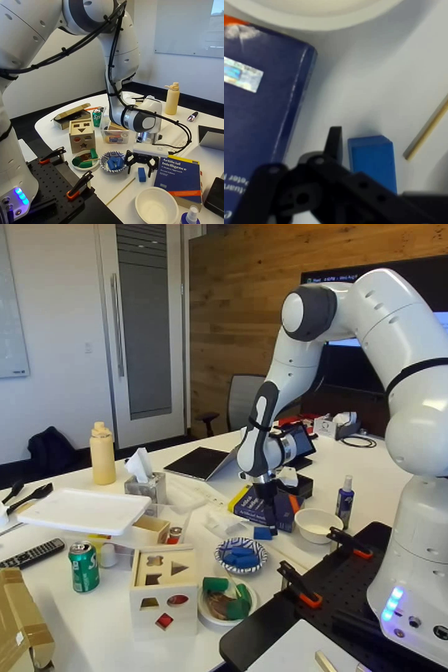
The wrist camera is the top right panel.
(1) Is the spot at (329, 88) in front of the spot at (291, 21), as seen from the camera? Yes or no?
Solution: No
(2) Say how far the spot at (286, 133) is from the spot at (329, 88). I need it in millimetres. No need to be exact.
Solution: Roughly 61 mm
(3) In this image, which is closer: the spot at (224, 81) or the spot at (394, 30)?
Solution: The spot at (224, 81)
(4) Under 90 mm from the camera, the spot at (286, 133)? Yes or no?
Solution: No
